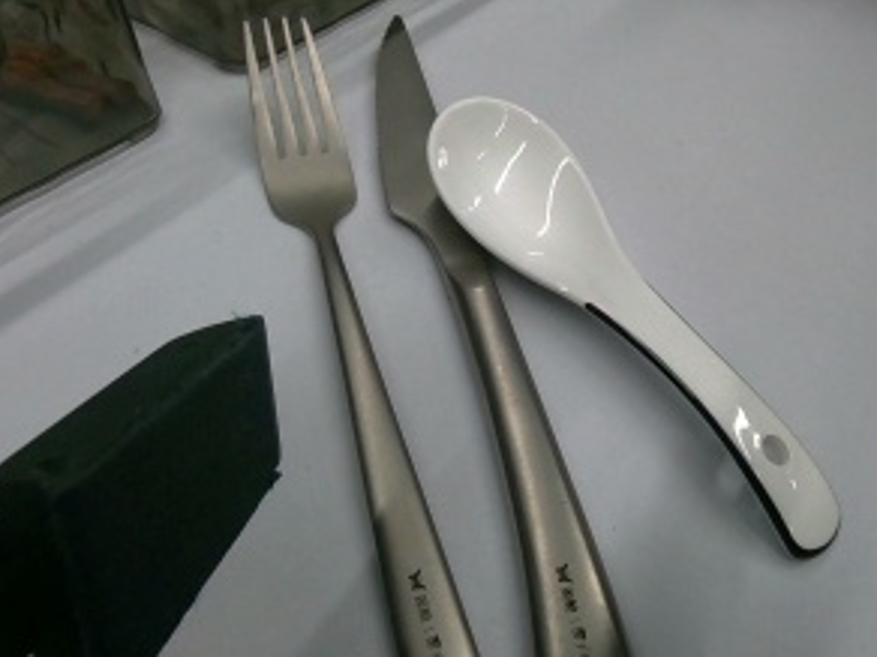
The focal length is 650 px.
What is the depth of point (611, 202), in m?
0.194
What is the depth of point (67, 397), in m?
0.134
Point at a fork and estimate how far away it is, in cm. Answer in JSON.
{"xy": [307, 175], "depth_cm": 17.9}
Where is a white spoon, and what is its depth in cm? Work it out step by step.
Position in the image: (512, 181)
Edges: (442, 113), (837, 507)
Apparent span = √((837 - 442)² + (507 - 113)²) = 558 px
True span ≈ 13.2 cm
Distance from the camera = focal length · true span / apparent span = 650 · 13.2 / 558 = 15.4 cm
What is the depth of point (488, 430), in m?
0.141
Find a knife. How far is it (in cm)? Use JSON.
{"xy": [578, 628], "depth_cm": 11.3}
